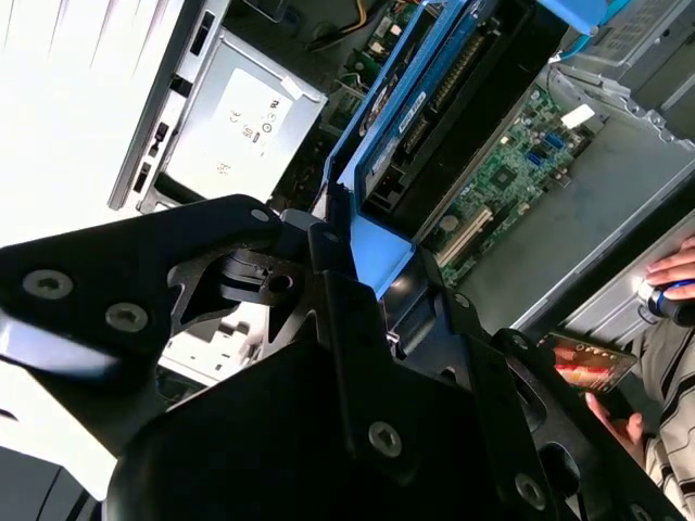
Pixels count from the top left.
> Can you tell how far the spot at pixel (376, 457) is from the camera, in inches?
Approx. 2.4 inches.
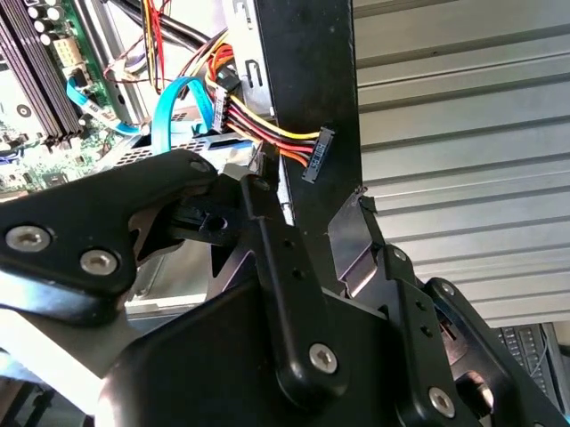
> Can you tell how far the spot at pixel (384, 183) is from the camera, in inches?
Approx. 14.5 inches.
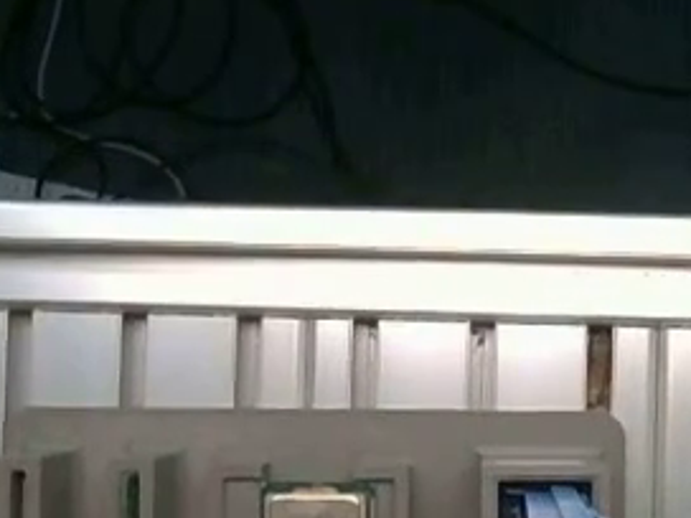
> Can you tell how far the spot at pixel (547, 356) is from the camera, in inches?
Approx. 13.1 inches.
